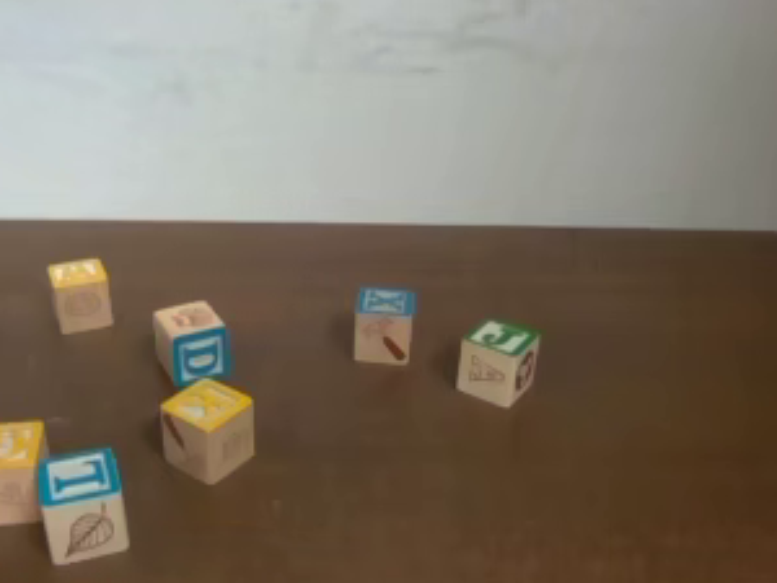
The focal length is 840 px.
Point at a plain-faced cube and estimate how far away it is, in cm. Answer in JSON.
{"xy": [506, 345], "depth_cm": 42.0}
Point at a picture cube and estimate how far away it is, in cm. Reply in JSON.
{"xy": [205, 415], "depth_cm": 36.5}
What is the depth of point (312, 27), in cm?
55.9
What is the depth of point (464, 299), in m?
0.53
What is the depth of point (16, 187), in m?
0.62
